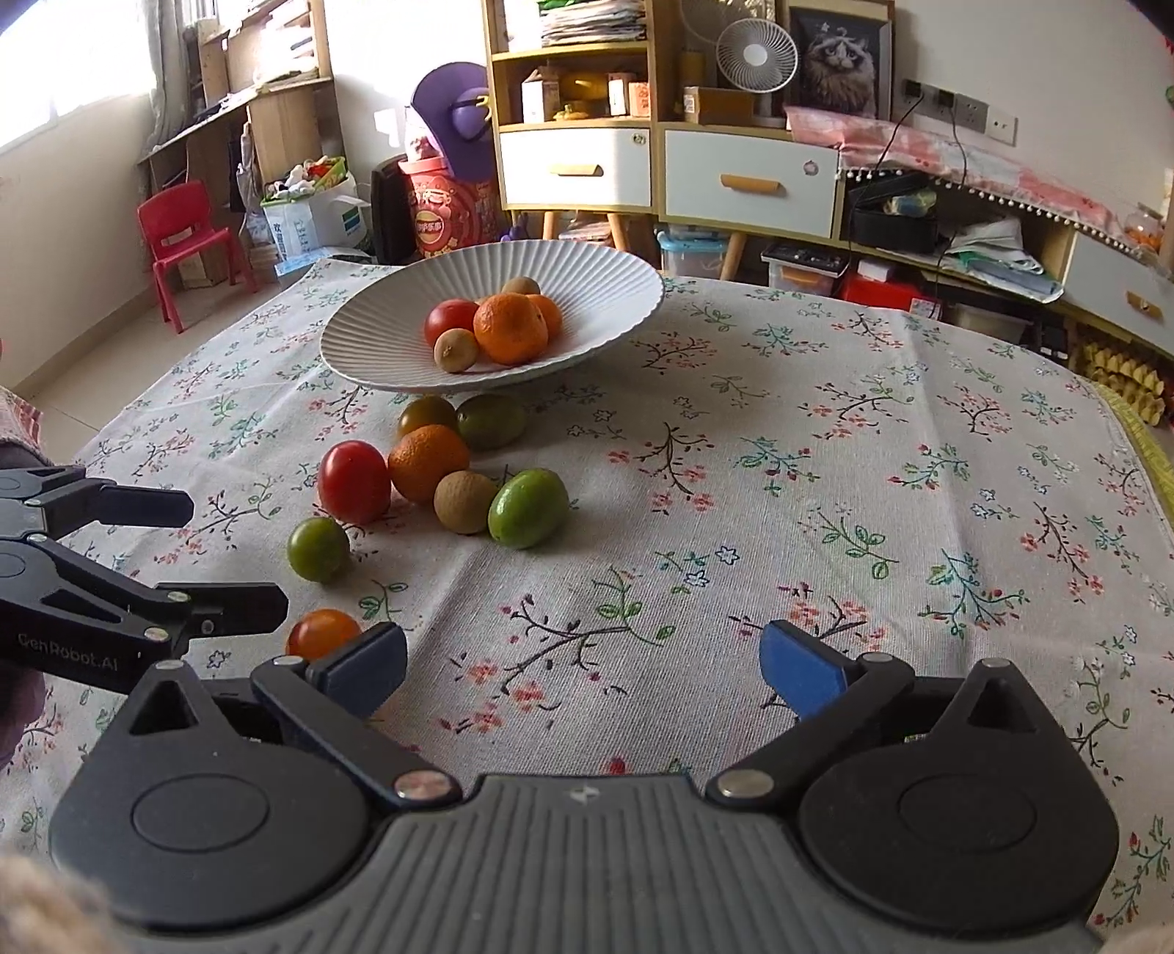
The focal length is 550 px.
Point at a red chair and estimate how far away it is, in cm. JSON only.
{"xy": [184, 235], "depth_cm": 148.1}
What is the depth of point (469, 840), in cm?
4.7
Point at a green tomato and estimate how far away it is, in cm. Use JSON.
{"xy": [318, 549], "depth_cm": 20.1}
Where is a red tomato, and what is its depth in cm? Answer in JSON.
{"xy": [354, 481], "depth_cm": 21.8}
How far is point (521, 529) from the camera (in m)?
0.206
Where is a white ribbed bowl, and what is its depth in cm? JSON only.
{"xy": [367, 338], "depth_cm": 31.4}
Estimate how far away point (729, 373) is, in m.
0.305
